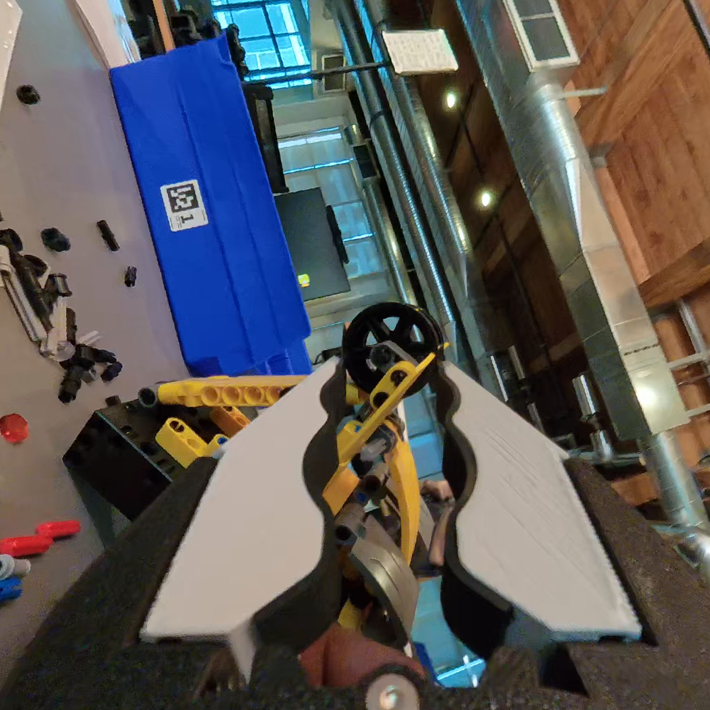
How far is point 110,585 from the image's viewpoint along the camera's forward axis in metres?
0.068

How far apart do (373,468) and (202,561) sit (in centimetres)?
7.8

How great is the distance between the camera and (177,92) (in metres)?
0.434

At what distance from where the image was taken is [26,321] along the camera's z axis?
0.541ft

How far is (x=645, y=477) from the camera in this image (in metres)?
2.831

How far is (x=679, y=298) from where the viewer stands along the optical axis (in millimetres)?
2978

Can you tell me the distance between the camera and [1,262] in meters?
0.158

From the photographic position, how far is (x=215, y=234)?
0.402 m

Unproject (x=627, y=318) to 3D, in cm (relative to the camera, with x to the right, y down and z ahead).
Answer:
(162.1, -18.6, 260.0)

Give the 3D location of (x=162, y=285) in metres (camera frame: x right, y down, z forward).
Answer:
(-0.150, -0.049, 0.389)

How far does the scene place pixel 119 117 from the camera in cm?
42.8

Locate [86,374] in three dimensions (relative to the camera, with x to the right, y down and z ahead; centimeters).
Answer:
(-10.5, 1.1, 19.3)

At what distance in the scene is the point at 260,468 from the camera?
9.1 centimetres
